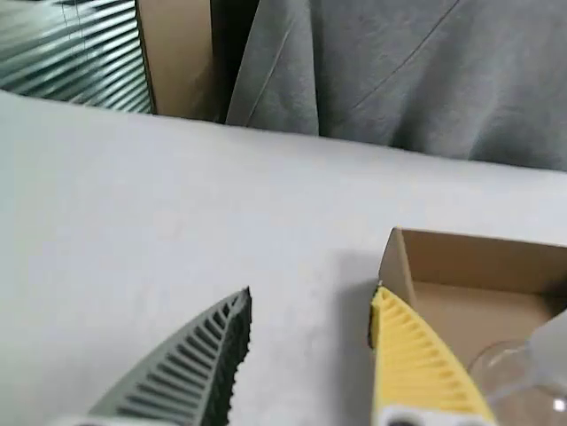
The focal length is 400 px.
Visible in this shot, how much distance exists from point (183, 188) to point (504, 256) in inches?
11.00

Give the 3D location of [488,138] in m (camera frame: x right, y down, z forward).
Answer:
(0.232, -0.087, 0.457)

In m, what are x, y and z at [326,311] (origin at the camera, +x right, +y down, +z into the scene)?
(0.030, 0.069, 0.283)

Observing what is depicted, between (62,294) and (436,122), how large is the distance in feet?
1.29

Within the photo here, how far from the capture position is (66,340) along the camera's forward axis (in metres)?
0.25

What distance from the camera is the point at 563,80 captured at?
15.87 inches

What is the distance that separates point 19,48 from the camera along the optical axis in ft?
1.99

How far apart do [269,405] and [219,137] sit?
321 mm

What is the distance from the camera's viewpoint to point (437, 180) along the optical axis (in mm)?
430

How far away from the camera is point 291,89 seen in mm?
451

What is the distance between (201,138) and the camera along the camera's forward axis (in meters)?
0.46

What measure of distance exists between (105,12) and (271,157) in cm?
54.5

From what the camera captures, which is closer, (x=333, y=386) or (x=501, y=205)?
(x=333, y=386)

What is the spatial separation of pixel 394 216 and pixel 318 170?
100 mm

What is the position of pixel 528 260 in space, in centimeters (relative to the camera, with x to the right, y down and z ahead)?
(17.7, 3.3, 29.1)

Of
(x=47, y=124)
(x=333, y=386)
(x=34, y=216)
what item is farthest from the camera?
(x=47, y=124)

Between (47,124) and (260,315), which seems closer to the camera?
(260,315)

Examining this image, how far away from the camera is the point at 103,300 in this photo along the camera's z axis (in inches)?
11.02

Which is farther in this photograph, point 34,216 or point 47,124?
point 47,124

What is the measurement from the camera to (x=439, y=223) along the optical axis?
372 millimetres

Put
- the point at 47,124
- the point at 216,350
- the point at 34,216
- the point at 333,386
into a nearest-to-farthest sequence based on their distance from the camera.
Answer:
the point at 216,350 < the point at 333,386 < the point at 34,216 < the point at 47,124

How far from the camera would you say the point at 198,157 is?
17.05 inches

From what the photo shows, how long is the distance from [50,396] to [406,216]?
306mm
